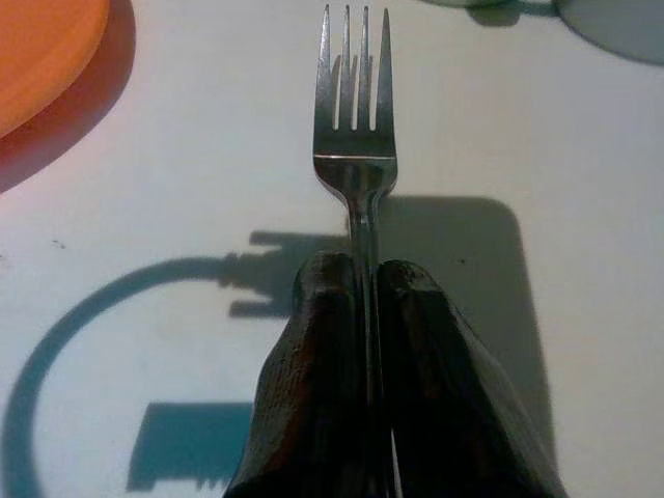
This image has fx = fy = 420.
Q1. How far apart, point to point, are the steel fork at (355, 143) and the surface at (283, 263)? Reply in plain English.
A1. Approximately 4.9 centimetres.

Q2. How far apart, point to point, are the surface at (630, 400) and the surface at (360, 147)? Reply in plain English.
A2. Approximately 9.8 centimetres.

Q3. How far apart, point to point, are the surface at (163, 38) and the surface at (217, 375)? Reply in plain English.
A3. Approximately 13.5 centimetres.

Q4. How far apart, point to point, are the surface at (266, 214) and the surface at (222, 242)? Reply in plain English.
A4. Approximately 1.4 centimetres.

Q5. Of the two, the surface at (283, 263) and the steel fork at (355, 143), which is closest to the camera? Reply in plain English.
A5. The surface at (283, 263).

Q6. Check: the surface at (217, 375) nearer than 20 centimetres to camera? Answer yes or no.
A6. yes

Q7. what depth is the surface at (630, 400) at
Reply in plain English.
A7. Around 9.8 centimetres.

